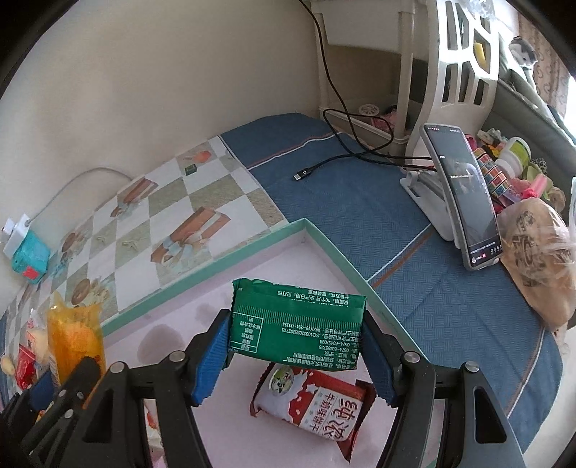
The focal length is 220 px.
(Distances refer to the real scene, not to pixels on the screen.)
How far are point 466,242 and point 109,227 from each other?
478 millimetres

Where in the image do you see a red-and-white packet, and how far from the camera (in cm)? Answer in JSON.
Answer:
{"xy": [317, 414], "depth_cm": 10.8}

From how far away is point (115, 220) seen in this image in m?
0.275

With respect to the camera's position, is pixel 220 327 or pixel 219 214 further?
pixel 219 214

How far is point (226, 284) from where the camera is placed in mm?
192

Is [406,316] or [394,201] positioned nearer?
[406,316]

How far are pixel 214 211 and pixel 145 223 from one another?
0.368ft

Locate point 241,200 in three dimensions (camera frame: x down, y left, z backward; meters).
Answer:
(-0.064, 0.061, -0.256)

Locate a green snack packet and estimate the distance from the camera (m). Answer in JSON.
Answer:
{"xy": [295, 322], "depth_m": 0.104}

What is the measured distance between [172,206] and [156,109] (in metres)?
0.207

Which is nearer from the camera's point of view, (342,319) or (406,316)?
(342,319)

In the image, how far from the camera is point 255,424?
0.411 ft

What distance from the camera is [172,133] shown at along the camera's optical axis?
32.9 cm

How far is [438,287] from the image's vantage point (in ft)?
0.573

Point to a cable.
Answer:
(305,172)

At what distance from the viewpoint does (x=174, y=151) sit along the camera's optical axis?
1.164 feet

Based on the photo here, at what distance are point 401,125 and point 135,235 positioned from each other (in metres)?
0.443

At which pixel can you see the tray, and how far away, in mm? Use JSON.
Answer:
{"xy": [288, 248], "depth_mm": 204}

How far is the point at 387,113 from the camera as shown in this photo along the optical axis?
431 millimetres

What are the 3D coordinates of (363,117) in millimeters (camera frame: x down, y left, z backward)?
(-305, -160, -411)

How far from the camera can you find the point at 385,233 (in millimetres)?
214

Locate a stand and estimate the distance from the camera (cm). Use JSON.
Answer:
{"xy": [433, 208], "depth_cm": 22.1}
